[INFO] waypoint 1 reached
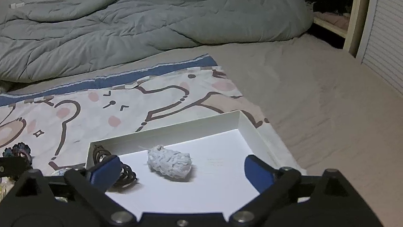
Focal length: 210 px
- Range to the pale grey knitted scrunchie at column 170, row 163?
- Somewhere near 33.4 centimetres.
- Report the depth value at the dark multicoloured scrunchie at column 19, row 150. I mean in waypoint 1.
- 33.9 centimetres.
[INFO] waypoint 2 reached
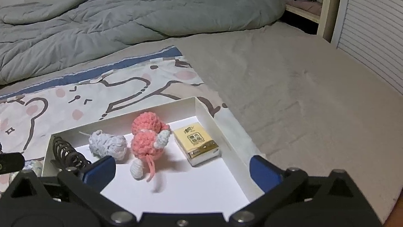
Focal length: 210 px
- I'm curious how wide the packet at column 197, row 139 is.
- Probably around 5.6 centimetres.
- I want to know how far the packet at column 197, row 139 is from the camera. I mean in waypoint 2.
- Looks like 35.3 centimetres.
